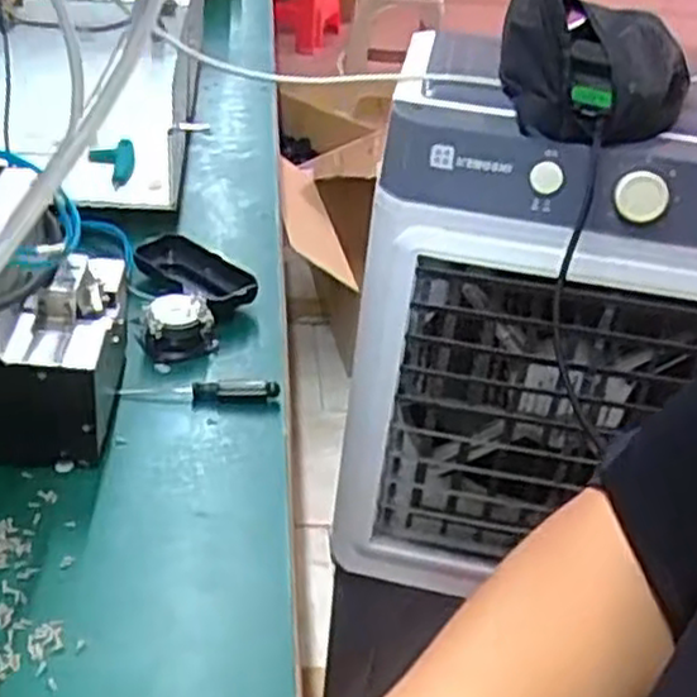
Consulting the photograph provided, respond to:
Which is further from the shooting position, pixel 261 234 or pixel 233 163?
pixel 233 163

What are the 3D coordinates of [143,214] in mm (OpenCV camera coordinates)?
(-183, -120, 792)

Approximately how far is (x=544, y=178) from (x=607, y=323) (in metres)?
0.14

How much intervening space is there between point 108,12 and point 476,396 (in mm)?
515

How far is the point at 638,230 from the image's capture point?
27.70 inches

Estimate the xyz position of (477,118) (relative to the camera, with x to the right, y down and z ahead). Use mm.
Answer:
(108, -193, 750)

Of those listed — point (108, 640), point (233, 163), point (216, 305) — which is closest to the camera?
point (108, 640)

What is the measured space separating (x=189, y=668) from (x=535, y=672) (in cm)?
18.6

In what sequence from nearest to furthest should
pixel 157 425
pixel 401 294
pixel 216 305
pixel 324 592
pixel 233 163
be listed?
pixel 157 425
pixel 216 305
pixel 401 294
pixel 233 163
pixel 324 592

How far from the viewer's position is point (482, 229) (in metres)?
0.74

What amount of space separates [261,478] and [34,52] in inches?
21.98

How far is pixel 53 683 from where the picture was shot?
44.9 centimetres

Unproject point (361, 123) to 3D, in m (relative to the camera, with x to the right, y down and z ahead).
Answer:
(0.036, -0.632, 2.494)

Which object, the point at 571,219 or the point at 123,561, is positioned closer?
the point at 123,561

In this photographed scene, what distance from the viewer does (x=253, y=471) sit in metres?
0.58

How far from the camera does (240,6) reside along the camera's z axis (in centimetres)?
145.0

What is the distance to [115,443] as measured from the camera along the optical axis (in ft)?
1.92

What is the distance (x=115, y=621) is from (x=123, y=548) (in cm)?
4.8

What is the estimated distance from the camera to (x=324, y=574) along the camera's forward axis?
141.3 centimetres

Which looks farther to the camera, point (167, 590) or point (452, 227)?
point (452, 227)

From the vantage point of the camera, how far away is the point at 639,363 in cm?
84.7

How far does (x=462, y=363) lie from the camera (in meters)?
0.83

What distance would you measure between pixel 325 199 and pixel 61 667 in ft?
5.34
